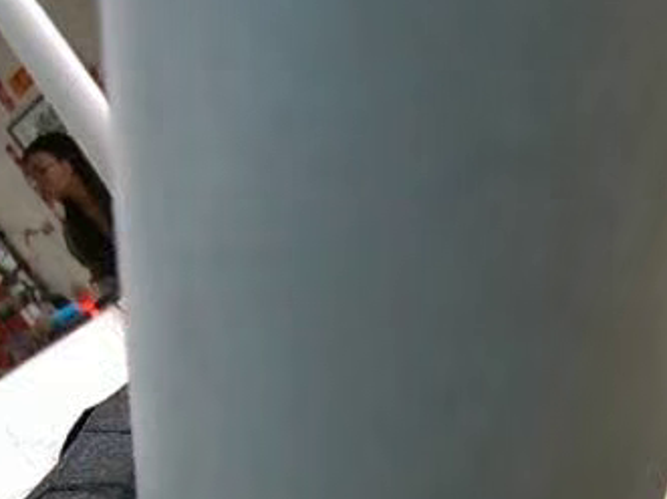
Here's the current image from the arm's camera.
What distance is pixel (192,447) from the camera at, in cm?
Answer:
approximately 5.7 centimeters
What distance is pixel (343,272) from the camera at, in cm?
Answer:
approximately 5.1 centimeters
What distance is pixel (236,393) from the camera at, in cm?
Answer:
approximately 5.5 centimeters
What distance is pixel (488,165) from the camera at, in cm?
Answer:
approximately 4.7 centimeters
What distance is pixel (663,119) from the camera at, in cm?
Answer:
approximately 4.7 centimeters
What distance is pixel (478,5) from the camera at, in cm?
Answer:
approximately 4.4 centimeters
